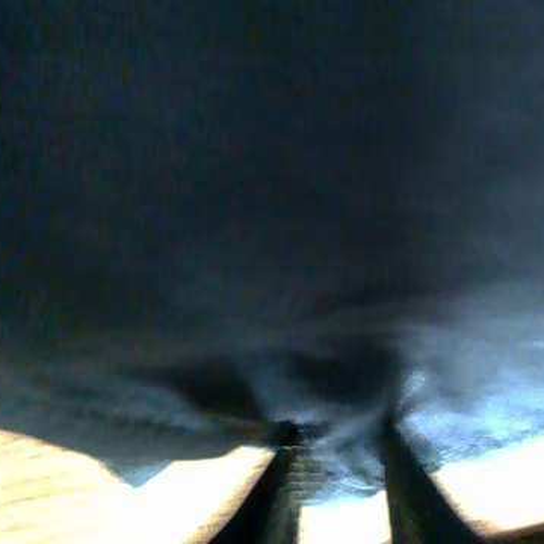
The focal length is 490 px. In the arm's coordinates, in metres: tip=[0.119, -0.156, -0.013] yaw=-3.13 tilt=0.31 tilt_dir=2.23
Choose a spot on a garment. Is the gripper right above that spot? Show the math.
Garment: at (241, 216)
Spot straight below the gripper: (332, 412)
Offset right in the image ≈ -0.013 m
Offset up in the image ≈ 0.044 m
Image right, in the arm's axes = (cos(yaw), sin(yaw)) = (cos(-3.13), sin(-3.13)) = (-1.000, -0.012)
Image up, in the arm's axes = (-sin(yaw), cos(yaw)) = (0.012, -1.000)
Move = offset right × image right + offset up × image up = -0.013 × (-1.000, -0.012) + 0.044 × (0.012, -1.000) = (0.014, -0.044) m
Goal = tip + move = (0.119, -0.156) + (0.014, -0.044) = (0.133, -0.200) m
Length of the move = √(0.014² + (-0.044)²) = 0.046 m
Lined up (within 0.02 m)? 0.046 ≥ 0.02, so no
